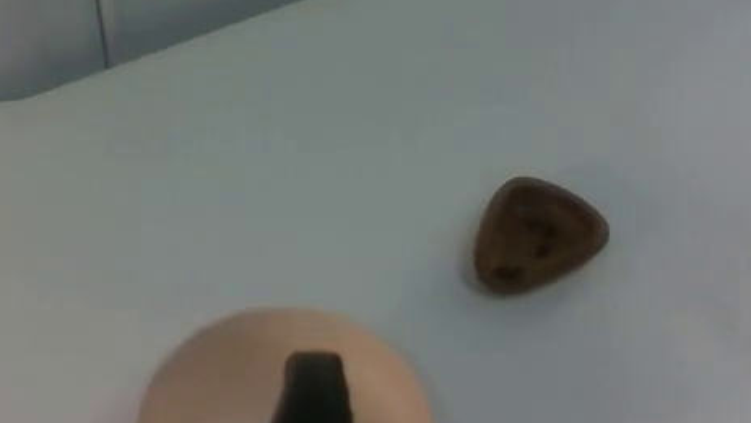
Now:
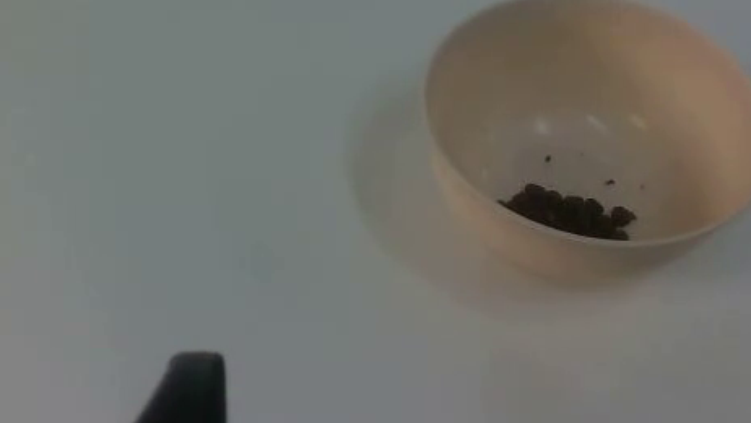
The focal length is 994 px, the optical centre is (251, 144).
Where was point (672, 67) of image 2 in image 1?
[343, 353]
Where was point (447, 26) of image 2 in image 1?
[154, 338]
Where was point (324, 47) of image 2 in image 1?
[43, 393]
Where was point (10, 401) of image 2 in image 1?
out of view
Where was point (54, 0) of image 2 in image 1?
out of view
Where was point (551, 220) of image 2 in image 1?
out of view
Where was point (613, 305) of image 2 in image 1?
out of view
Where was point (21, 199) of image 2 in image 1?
out of view
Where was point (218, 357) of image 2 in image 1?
out of view
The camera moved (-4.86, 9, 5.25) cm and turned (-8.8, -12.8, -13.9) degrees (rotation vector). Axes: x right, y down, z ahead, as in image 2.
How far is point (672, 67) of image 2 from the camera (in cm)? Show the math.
Match in image 1: (343, 353)
Lens distortion: small
Without the rotation = (343, 353) rotated by (8.8, 12.8, 13.9) degrees = (532, 247)
Parallax in y = 247 - 67 = 180 px
Pixels from centre = 247 - 144 = 103 px
Depth = (focal length * move down - pixels from centre * move ahead) / parallax = (994 * 9 - 103 * 5.25) / 180 = (8946 - 540.75) / 180 = 8405.25 / 180 = 46.7 cm
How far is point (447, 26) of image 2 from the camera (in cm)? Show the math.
Match in image 1: (154, 338)
Lens distortion: small
Without the rotation = (154, 338) rotated by (8.8, 12.8, 13.9) degrees = (350, 182)
Parallax in y = 182 - 26 = 156 px
Pixels from centre = 182 - 144 = 38 px
Depth = (focal length * move down - pixels from centre * move ahead) / parallax = (994 * 9 - 38 * 5.25) / 156 = (8946 - 199.5) / 156 = 8746.5 / 156 = 56.1 cm
